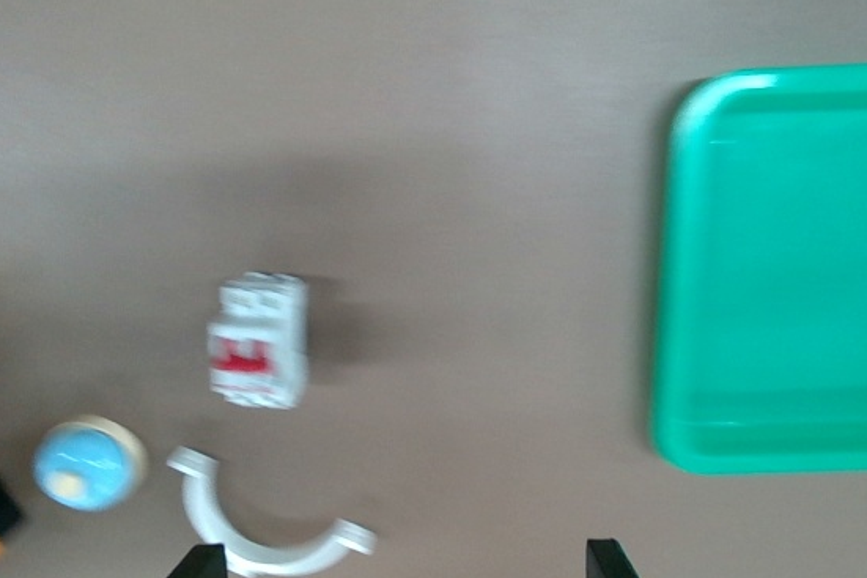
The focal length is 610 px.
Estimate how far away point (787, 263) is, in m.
0.404
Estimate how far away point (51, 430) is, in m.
0.451
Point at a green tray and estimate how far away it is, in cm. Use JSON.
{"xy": [801, 363], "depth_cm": 42.5}
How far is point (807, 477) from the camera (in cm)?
45.5
